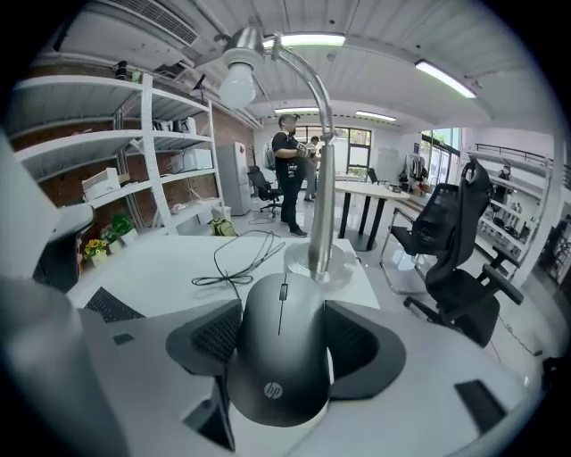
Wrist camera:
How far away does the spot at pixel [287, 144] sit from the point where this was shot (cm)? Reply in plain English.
In this image, the depth of the spot at pixel [287, 144] is roughly 143.4 cm.
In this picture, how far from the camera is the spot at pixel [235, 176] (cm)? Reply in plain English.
Seen from the camera, the spot at pixel [235, 176] lies at a depth of 245.1 cm.
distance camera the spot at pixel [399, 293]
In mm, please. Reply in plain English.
From the viewpoint of this photo, the spot at pixel [399, 293] is 953 mm away.
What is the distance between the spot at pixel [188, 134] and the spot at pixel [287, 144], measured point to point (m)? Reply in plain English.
Measured in 3D, the distance from the spot at pixel [188, 134] to the spot at pixel [287, 144] is 1.115 m.
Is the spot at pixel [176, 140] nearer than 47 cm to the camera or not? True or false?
False.
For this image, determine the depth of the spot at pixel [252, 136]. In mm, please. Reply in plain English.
The depth of the spot at pixel [252, 136] is 4253 mm.
